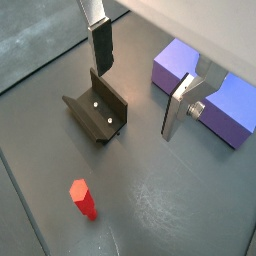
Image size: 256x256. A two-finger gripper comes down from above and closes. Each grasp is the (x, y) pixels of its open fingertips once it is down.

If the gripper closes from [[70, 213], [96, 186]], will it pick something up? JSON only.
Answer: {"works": true}

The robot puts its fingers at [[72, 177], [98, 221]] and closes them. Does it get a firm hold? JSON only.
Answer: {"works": true}

